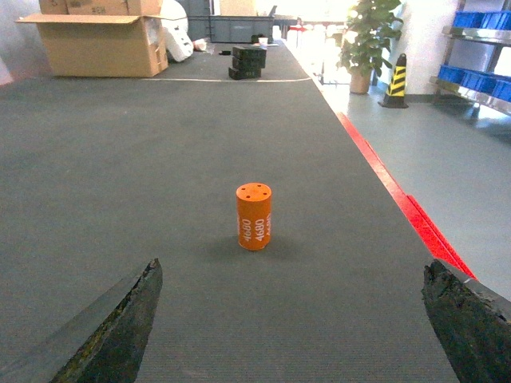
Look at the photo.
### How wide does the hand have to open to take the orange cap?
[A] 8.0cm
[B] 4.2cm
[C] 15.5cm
[B]

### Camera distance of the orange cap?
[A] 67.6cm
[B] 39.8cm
[B]

